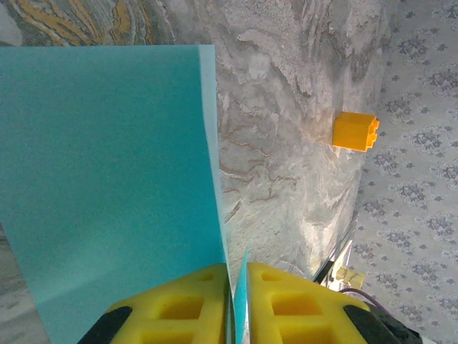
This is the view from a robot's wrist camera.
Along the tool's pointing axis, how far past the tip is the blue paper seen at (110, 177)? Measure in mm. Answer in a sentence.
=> Along where the gripper points, the separation between its tips and the blue paper seen at (110, 177) is 21 millimeters.
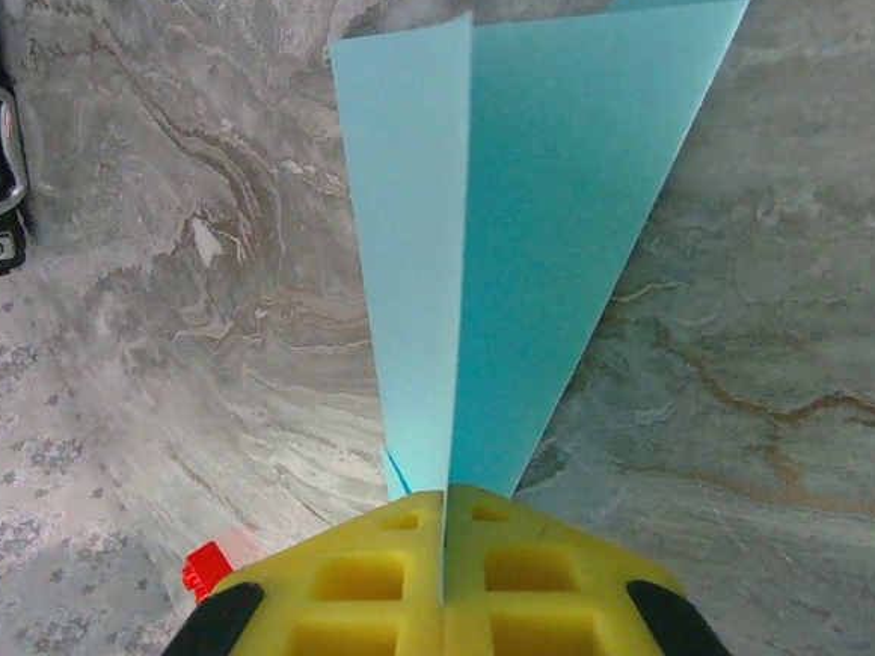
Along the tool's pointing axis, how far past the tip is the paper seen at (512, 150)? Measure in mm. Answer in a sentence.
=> Along where the gripper points, the separation between its tips and the paper seen at (512, 150) is 26 millimeters.
